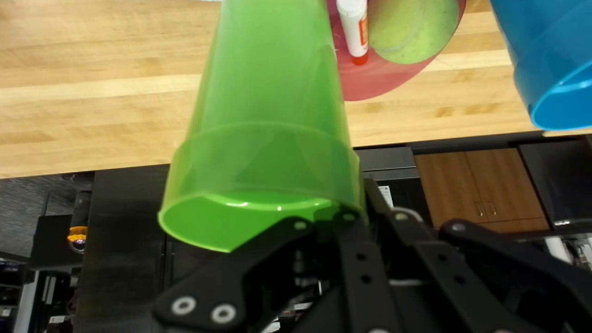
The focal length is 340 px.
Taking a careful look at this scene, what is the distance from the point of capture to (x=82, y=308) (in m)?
2.271

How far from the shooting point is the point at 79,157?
481 millimetres

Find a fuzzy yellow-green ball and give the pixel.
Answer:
[414, 30]

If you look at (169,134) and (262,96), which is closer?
(262,96)

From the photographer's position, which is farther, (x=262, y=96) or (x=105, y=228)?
(x=105, y=228)

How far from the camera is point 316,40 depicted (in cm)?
16.2

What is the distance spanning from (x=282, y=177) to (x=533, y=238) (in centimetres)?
263.5

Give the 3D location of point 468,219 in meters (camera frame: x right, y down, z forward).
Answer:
(1.162, 0.358, 2.293)

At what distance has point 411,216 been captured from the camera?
0.128 metres

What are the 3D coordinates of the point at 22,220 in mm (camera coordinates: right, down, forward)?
(-2804, 552, 3481)

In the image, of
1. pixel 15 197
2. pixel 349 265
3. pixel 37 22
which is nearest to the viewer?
pixel 349 265

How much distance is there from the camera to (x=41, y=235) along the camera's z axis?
3.129 metres

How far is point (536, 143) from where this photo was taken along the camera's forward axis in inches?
99.18

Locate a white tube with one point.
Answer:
[354,27]

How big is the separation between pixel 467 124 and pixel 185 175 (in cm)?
47.3

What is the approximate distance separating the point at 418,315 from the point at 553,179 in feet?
9.419

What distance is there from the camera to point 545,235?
2199 millimetres

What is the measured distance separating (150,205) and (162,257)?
0.479 meters

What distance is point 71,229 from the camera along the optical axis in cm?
286.6
